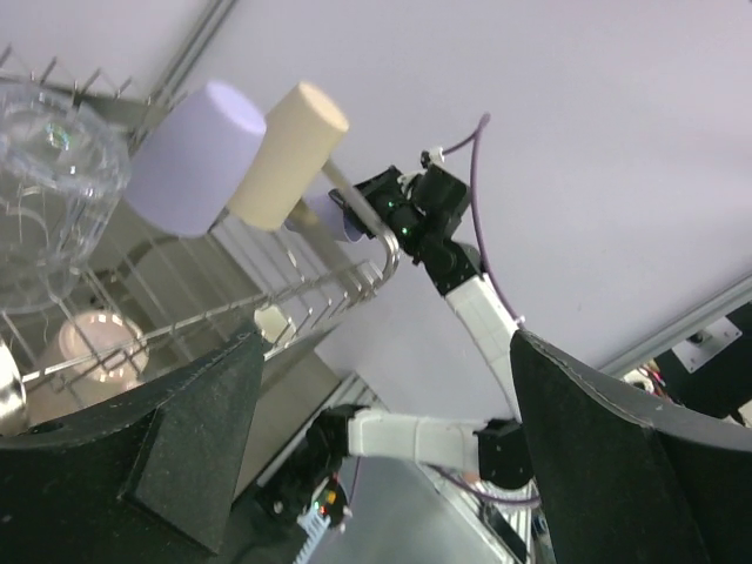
Sanity check: how long is the lavender tumbler at 192,163 really? Use centimetres.
around 12.1 cm
How far away from the viewer does the lavender tumbler at 192,163 sit? Use centimetres.
About 33.1 cm from the camera.
